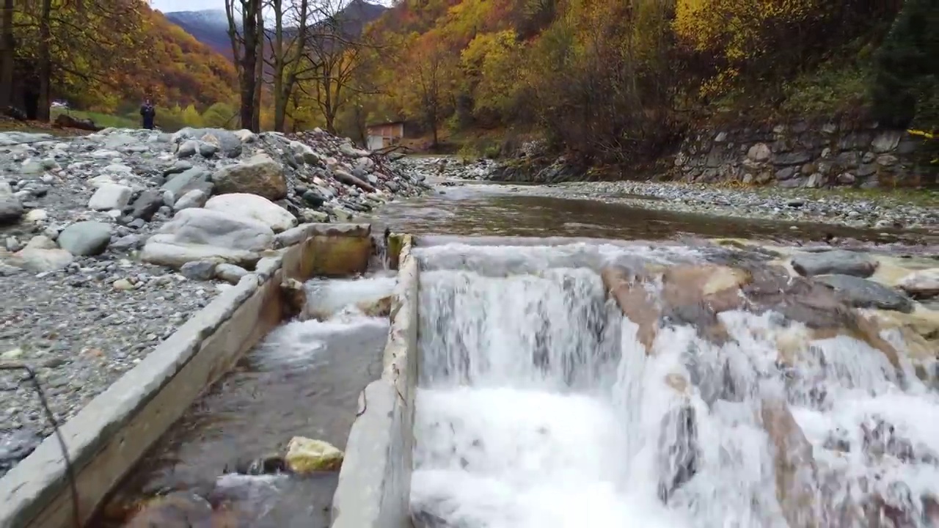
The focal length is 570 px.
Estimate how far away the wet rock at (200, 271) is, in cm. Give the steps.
Endpoints: (179, 268), (215, 271)
True size ≈ 29.8 cm
Size in the image = √((215 - 179)² + (271 - 268)²) = 36 px
Distance from the camera = focal length × true size / size in the image = 570 × 29.8 / 36 = 471.8 cm
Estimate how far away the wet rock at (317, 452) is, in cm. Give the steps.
Endpoints: (285, 451), (341, 462)
True size ≈ 29.7 cm
Size in the image = √((341 - 285)² + (462 - 451)²) = 57 px
Distance from the camera = focal length × true size / size in the image = 570 × 29.7 / 57 = 297.0 cm
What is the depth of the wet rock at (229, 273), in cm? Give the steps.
Endpoints: (216, 264), (246, 275)
True size ≈ 25.8 cm
Size in the image = √((246 - 216)² + (275 - 264)²) = 32 px
Distance from the camera = focal length × true size / size in the image = 570 × 25.8 / 32 = 459.6 cm
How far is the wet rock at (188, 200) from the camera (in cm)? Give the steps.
Endpoints: (174, 203), (208, 197)
True size ≈ 38.7 cm
Size in the image = √((208 - 174)² + (203 - 197)²) = 35 px
Distance from the camera = focal length × true size / size in the image = 570 × 38.7 / 35 = 630.3 cm
